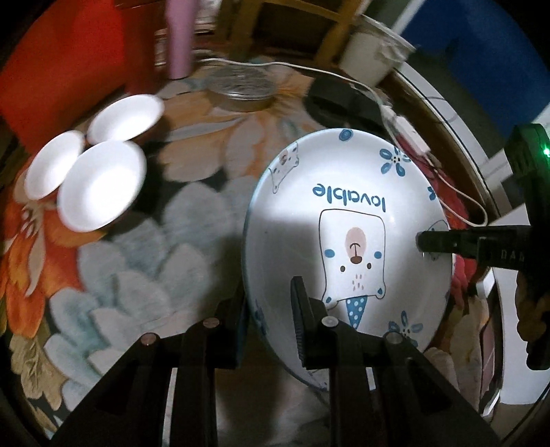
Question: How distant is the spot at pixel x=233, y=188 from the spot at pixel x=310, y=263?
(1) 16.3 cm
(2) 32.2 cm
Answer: 1

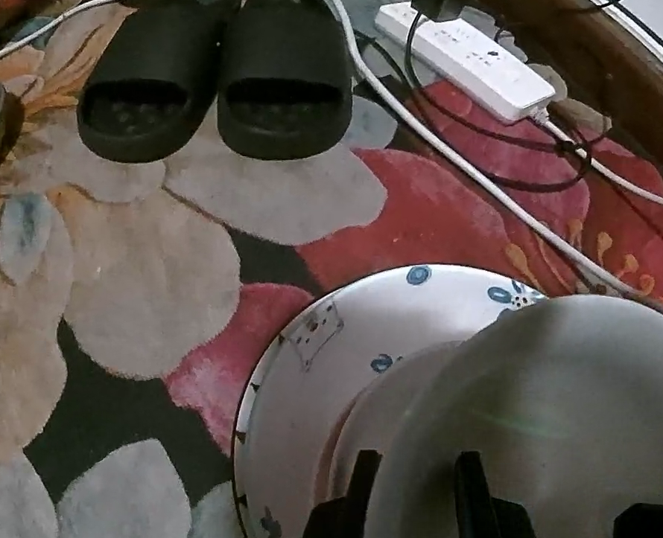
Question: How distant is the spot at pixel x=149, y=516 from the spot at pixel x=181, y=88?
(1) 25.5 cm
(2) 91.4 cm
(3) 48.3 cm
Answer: 1

